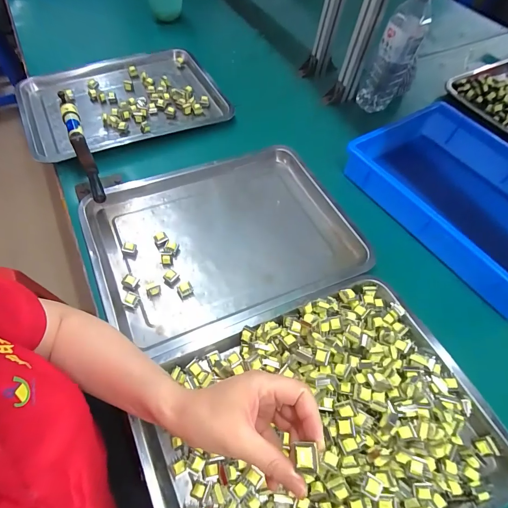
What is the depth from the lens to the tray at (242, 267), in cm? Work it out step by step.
Opposite edges: (103, 308), (340, 209)
Real size across the view ≈ 40.7 cm
Size in the image = √((340 - 103)² + (308 - 209)²) = 257 px
Focal length ≈ 320 px
Distance from the camera = focal length × real size / size in the image = 320 × 40.7 / 257 = 50.7 cm
